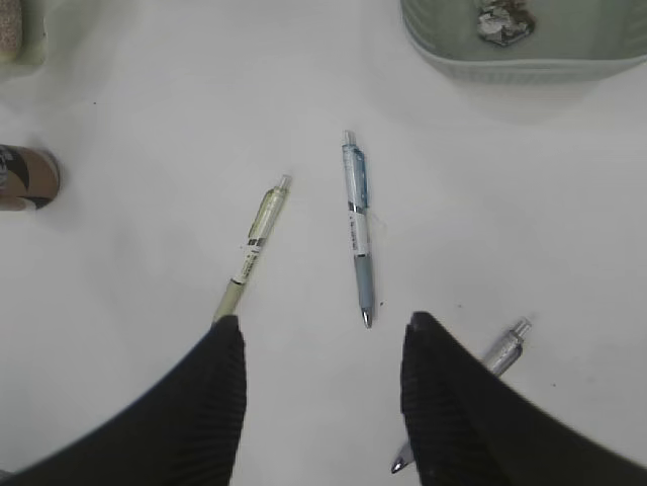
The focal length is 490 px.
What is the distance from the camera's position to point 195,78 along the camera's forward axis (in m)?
0.419

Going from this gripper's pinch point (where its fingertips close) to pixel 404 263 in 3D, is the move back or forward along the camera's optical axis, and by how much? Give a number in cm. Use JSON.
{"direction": "forward", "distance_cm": 25.1}

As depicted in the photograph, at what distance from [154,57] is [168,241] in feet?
0.522

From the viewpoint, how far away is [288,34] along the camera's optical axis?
394 mm

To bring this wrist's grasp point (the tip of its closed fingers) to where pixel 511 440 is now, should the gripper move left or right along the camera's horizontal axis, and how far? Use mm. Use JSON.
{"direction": "right", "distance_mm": 27}

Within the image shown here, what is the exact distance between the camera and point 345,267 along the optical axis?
38.5 cm

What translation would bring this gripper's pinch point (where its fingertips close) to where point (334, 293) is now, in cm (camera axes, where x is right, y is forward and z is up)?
(0.8, 26.7, -2.9)

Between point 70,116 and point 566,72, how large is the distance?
410mm

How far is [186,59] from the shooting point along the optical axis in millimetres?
421

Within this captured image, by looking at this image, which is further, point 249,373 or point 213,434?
point 249,373

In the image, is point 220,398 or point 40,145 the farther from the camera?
point 40,145

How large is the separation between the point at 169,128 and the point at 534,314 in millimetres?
325

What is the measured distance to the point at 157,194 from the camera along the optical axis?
0.433 metres

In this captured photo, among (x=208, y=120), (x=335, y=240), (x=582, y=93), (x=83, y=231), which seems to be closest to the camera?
(x=582, y=93)

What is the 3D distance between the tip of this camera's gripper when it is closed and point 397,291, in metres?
0.260

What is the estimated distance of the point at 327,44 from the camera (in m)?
0.385

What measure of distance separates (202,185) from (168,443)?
367 mm

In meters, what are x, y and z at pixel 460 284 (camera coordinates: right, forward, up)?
(0.098, 0.361, -0.044)

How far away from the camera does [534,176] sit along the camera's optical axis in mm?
345

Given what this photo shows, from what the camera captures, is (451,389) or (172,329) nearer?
(451,389)

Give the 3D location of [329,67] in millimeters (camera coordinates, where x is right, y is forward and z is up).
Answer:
(3, 385, 121)

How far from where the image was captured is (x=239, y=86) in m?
0.408

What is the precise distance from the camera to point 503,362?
1.139ft

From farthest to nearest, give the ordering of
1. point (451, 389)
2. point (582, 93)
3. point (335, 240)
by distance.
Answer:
1. point (335, 240)
2. point (582, 93)
3. point (451, 389)

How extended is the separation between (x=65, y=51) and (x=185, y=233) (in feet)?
0.669

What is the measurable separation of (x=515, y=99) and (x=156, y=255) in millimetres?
314

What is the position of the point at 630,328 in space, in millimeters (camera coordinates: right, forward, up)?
(201, 330, -69)
